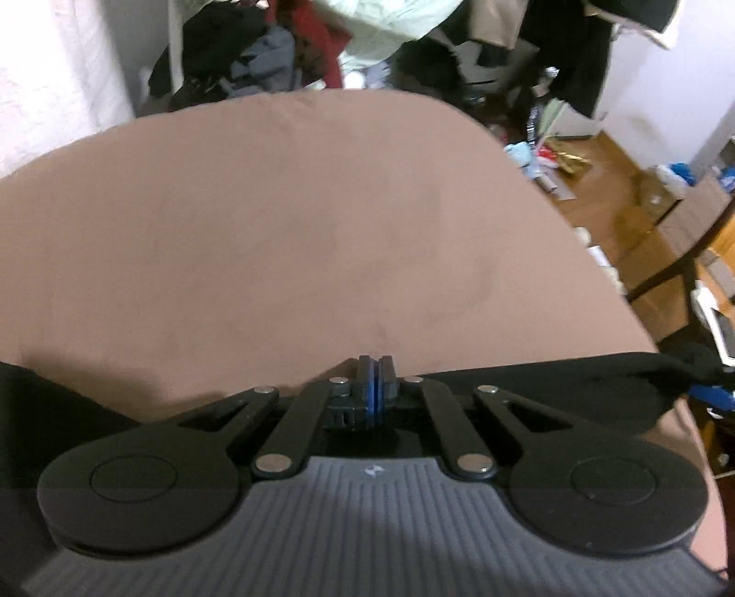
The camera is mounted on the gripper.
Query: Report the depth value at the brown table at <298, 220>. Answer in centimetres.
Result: Around 21 centimetres.
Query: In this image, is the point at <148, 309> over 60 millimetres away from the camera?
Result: yes
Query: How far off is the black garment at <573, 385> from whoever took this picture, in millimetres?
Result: About 166 millimetres.
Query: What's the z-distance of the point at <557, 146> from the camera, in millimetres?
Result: Its depth is about 1613 millimetres.
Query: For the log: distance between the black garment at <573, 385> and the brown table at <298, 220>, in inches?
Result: About 8 inches apart.
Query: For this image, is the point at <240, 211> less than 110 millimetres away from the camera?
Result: no
